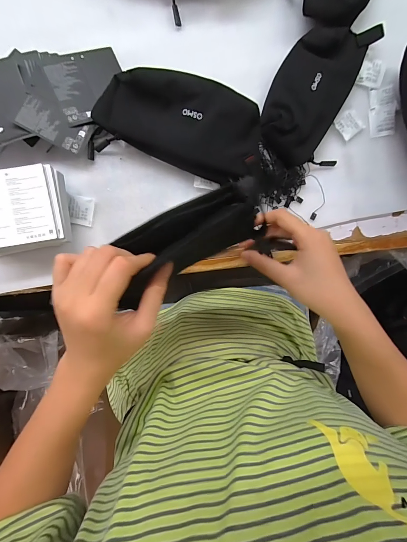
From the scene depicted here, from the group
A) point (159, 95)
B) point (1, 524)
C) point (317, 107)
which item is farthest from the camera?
point (317, 107)

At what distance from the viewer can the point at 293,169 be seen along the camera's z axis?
380 millimetres

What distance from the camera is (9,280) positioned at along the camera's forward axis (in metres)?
0.385

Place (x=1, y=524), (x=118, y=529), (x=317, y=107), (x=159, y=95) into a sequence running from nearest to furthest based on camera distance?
(x=118, y=529) → (x=1, y=524) → (x=159, y=95) → (x=317, y=107)

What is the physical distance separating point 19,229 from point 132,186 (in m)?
0.152

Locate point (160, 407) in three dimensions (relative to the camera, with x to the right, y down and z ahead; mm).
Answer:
(-46, 145, 280)

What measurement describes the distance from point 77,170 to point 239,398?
1.204 feet

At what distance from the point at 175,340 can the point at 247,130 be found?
282mm

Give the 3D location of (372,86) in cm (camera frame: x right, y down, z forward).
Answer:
(25.0, -27.4, 39.0)

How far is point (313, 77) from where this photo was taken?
35.1cm

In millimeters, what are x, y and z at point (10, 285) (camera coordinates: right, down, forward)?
(-285, 22, 388)

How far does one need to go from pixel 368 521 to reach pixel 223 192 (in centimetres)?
23.4

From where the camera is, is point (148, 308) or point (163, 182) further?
point (163, 182)

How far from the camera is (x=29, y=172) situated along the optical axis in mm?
319

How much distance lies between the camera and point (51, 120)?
1.125ft

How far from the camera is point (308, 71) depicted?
13.76 inches

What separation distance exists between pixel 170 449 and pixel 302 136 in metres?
0.395

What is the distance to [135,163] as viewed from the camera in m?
0.376

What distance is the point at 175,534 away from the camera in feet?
0.578

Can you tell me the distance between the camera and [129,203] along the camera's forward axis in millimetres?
377

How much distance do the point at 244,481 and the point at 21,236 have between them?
0.343m

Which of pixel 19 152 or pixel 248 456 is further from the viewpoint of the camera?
pixel 19 152

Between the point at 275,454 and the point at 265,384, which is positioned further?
the point at 265,384
